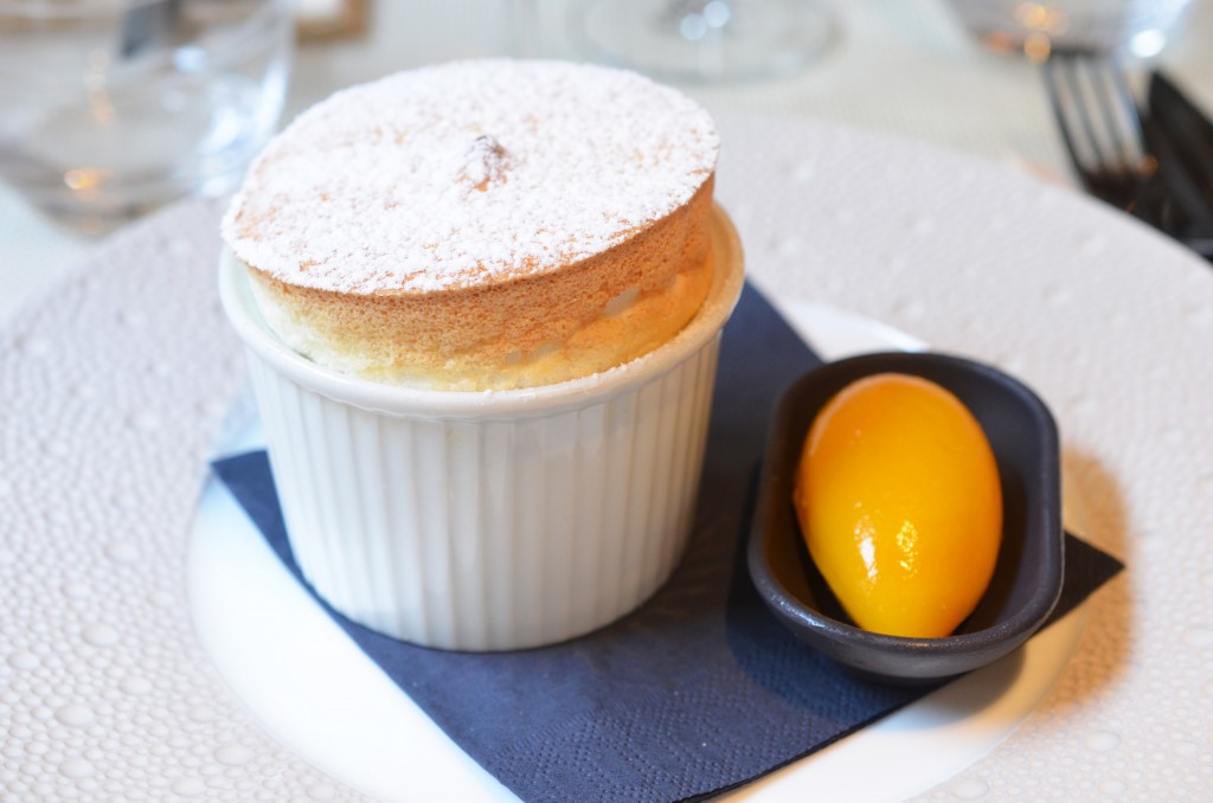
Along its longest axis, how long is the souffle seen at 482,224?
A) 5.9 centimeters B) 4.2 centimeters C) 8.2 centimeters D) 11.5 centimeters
C
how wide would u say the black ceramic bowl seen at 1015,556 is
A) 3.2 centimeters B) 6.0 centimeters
B
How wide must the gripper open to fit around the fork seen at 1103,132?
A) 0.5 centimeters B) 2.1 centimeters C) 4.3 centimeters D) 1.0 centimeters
B
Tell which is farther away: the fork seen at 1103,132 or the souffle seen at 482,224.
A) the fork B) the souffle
A
